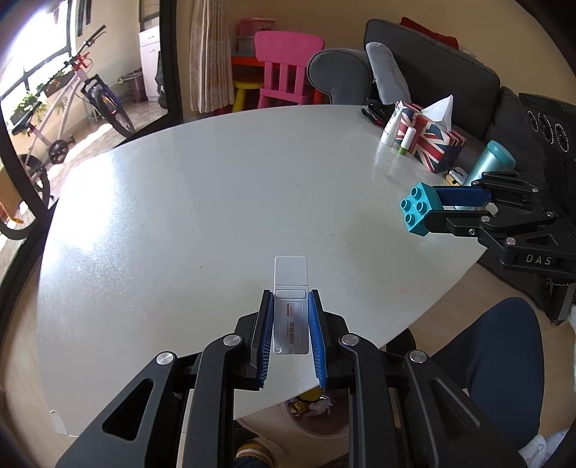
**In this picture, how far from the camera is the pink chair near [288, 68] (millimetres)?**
880 millimetres

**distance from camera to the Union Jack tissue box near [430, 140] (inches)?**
14.5 inches

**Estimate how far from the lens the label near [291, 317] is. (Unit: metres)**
0.117 metres

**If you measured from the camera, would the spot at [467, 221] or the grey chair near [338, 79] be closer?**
the spot at [467, 221]

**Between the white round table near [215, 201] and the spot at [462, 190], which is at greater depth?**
the white round table near [215, 201]

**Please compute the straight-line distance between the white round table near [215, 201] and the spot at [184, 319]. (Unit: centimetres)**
16.0 centimetres

